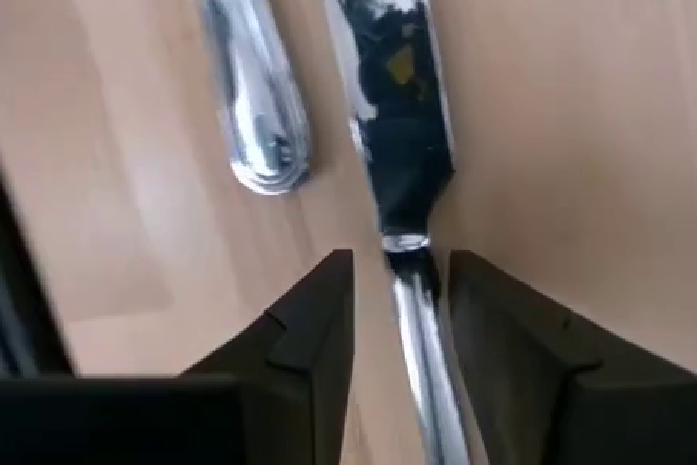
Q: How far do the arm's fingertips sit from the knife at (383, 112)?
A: 3.6 centimetres
